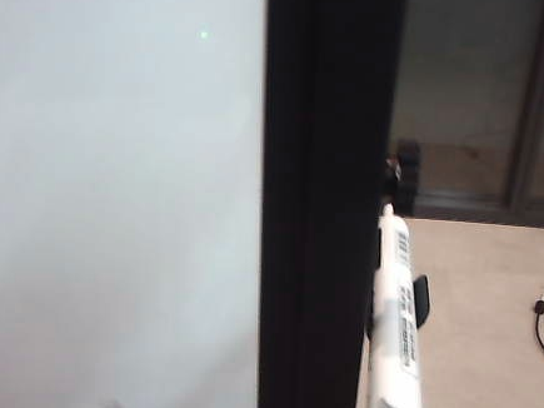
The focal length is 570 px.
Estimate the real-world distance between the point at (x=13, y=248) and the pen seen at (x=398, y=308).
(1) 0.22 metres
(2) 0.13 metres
2
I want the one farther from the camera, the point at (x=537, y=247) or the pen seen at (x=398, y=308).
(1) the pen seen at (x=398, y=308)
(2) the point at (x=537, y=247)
2
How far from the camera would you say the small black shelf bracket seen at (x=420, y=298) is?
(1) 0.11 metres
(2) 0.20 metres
2
